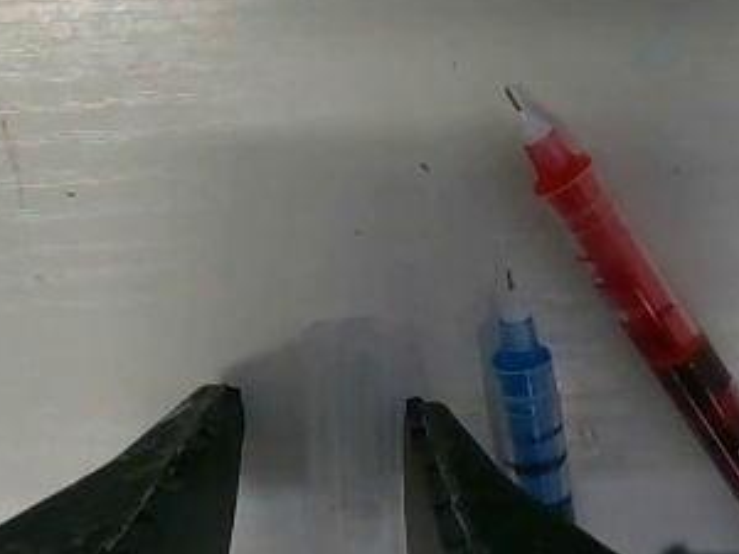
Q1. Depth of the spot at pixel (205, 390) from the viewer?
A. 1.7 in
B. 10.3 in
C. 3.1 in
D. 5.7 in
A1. D.

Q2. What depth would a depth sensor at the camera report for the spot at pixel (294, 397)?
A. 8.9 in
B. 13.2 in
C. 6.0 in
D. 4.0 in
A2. C.

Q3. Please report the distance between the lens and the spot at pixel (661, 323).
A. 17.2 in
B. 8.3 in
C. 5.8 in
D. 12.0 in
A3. C.

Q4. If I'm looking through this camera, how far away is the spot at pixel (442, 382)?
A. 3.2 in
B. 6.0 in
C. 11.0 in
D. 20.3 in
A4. B.

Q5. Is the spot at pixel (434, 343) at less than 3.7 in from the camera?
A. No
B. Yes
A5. A.

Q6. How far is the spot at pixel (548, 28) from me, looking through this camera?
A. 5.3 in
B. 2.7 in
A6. A.

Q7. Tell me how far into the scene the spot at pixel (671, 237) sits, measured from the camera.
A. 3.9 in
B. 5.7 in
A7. B.

